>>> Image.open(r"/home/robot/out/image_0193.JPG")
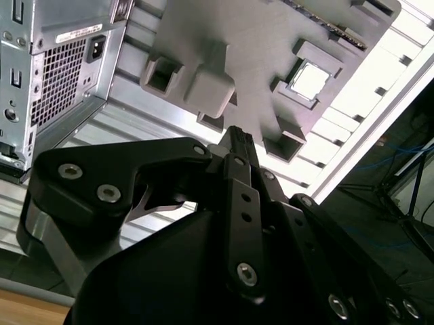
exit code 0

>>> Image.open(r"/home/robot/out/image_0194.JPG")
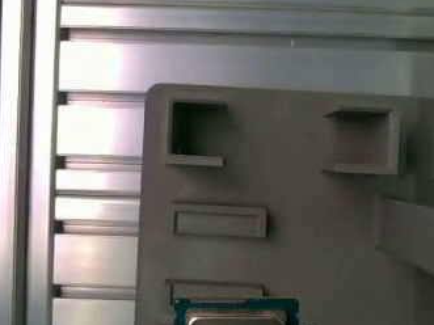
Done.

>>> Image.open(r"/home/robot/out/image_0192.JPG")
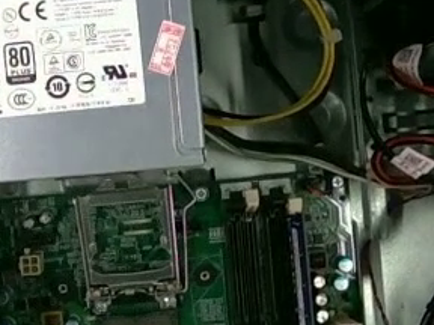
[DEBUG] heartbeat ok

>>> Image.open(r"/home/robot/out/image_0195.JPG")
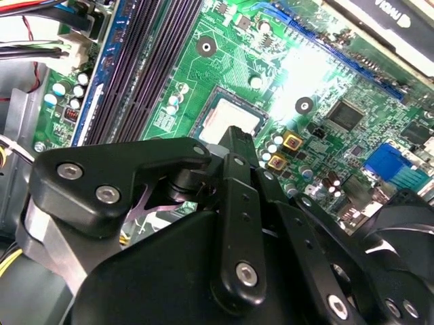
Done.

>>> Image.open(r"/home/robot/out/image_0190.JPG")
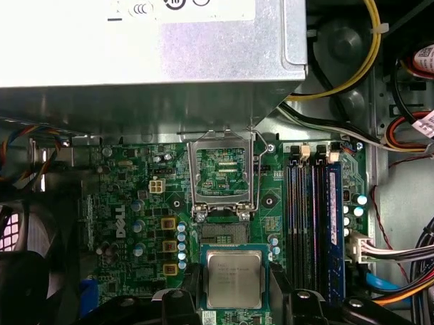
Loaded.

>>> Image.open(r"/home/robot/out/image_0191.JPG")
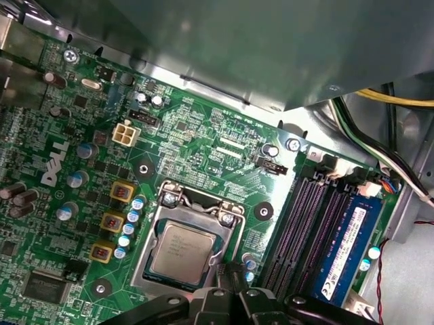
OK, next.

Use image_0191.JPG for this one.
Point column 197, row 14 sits 0.076 m from the camera.
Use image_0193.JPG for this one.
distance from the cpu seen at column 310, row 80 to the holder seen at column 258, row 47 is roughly 0.069 m
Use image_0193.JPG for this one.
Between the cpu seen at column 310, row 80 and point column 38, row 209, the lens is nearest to point column 38, row 209.
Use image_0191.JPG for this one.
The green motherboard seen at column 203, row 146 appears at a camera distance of 0.156 m.
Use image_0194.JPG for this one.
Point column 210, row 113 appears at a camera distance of 0.313 m.
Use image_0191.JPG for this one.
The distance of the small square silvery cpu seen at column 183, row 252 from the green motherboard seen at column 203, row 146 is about 0.062 m.
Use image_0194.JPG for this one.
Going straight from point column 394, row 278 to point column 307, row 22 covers 0.165 m.
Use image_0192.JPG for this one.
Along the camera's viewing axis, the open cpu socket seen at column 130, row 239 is 0.311 m out.
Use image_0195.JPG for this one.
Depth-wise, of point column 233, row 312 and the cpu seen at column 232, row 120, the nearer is point column 233, row 312.
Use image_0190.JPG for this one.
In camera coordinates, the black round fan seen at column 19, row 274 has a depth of 0.129 m.
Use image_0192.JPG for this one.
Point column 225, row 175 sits 0.327 m from the camera.
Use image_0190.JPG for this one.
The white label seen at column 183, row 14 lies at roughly 0.088 m from the camera.
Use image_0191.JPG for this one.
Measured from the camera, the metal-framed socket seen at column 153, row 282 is 0.154 m away.
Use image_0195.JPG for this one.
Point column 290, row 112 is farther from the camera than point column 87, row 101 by 0.035 m.
